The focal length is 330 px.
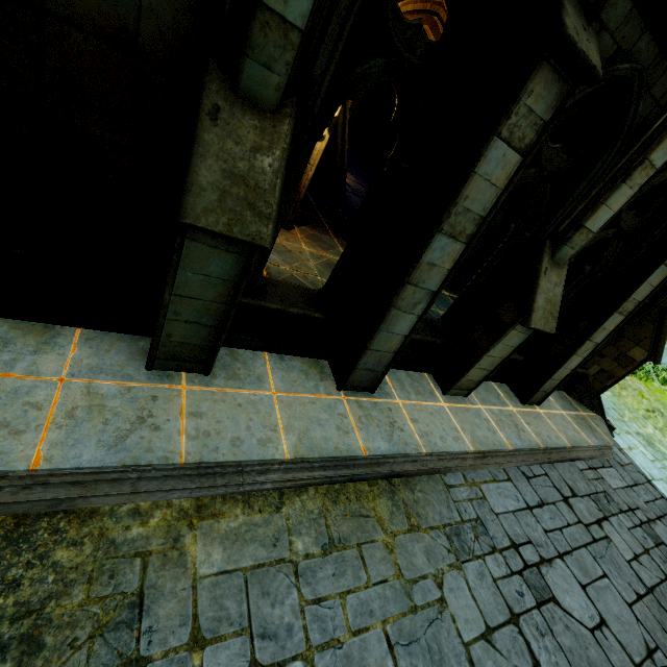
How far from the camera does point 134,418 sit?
335 cm

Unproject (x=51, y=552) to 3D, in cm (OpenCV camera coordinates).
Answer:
(-219, 170, 259)

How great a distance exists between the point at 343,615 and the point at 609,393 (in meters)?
13.9

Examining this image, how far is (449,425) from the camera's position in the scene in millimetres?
5754

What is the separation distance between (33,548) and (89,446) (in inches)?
30.5

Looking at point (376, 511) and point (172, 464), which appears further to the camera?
point (376, 511)

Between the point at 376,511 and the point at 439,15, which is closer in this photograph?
the point at 376,511

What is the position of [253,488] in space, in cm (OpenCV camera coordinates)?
(-88, 170, 367)

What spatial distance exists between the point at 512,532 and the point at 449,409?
6.65 ft

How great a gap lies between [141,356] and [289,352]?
200 centimetres

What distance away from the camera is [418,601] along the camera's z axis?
361cm

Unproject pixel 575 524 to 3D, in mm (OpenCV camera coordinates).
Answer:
(4240, 3347, 5836)

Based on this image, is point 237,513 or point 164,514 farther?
point 237,513

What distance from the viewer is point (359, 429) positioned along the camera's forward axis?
468cm

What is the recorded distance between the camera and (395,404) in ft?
18.0

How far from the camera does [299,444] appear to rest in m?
4.04

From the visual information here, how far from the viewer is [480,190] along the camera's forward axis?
380 centimetres

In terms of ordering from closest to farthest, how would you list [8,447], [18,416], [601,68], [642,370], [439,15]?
[8,447], [18,416], [601,68], [439,15], [642,370]

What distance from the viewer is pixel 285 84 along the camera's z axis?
2742 millimetres

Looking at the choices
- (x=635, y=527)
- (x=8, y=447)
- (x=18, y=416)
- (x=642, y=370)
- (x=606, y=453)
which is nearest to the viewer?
(x=8, y=447)

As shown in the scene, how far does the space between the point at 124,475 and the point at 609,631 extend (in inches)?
253

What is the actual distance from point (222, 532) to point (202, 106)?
12.3ft

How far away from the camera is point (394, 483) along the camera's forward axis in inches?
183
